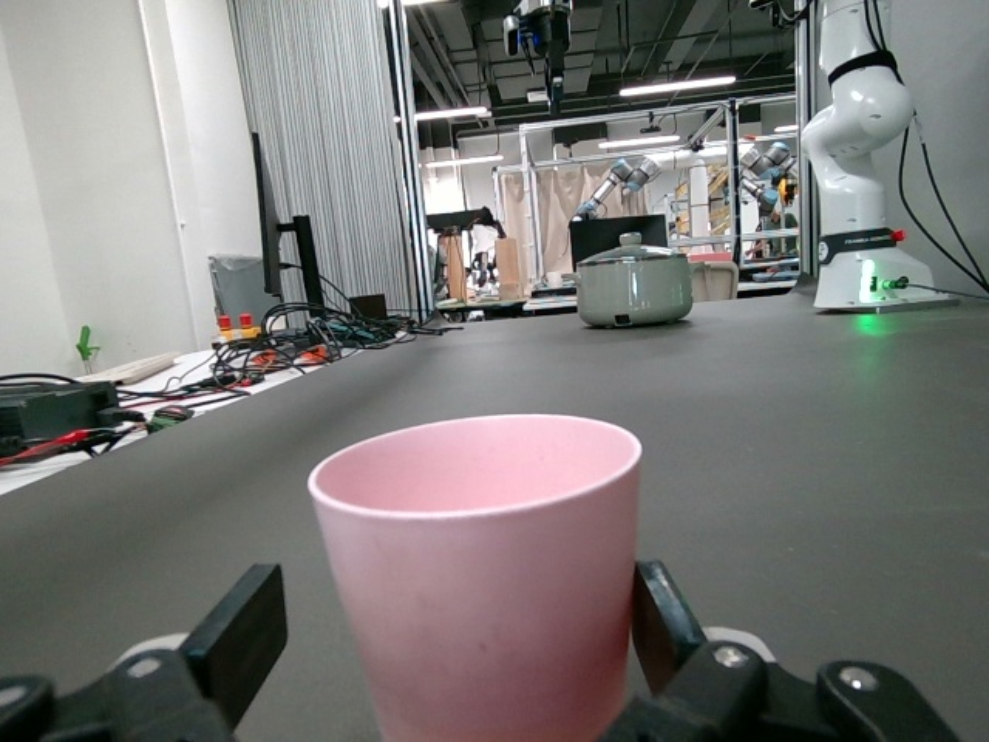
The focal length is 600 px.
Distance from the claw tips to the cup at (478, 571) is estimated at 5.8 cm.
